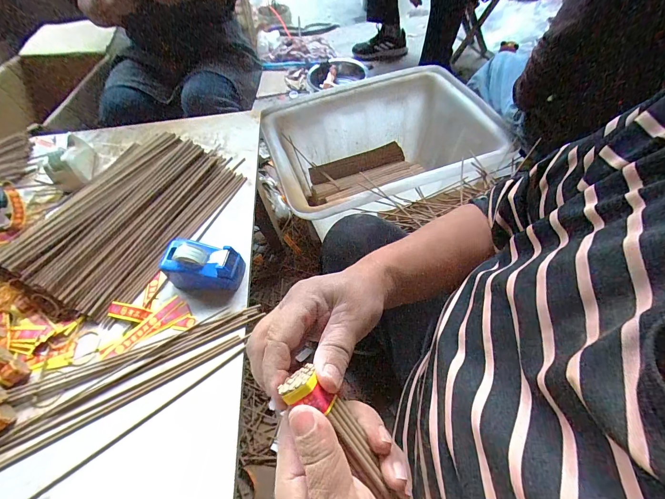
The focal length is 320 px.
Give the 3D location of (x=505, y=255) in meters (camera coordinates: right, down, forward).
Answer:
(0.135, 0.005, 0.248)

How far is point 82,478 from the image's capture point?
34.0 cm

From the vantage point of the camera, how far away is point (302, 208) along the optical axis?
0.701 m

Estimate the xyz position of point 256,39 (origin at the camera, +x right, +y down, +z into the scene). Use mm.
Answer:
(-423, -1164, 1760)

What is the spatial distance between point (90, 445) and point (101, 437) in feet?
0.038

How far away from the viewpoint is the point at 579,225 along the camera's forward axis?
0.186 m

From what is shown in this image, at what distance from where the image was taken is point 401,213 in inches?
26.04

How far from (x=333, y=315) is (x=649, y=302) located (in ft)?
0.519

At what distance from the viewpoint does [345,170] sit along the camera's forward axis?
1017mm

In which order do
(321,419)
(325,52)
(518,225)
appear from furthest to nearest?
(325,52)
(518,225)
(321,419)

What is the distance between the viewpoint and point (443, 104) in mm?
961

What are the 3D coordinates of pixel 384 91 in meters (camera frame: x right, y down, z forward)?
(0.158, -0.477, 0.961)

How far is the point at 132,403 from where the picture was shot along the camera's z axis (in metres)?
0.378

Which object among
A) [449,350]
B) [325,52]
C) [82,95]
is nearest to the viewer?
[449,350]

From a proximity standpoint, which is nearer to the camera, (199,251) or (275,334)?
(275,334)

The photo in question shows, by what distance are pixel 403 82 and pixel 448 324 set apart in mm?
903

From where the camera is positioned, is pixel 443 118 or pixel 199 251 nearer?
pixel 199 251

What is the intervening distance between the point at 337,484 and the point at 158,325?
0.364 meters

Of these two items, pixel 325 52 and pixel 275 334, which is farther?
pixel 325 52

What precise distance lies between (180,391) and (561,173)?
0.447 metres

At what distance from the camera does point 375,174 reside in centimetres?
98.3

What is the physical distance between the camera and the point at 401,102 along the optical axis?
98.3 cm
